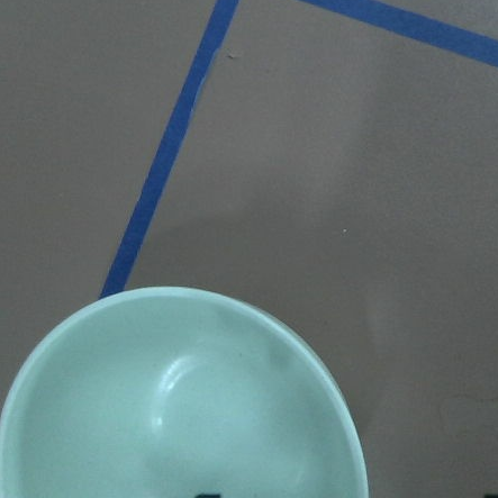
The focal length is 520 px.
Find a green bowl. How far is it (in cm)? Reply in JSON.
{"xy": [165, 391], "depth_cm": 23.1}
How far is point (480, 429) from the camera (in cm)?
21.3
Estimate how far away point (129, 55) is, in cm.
24.0
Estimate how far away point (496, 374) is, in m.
0.21
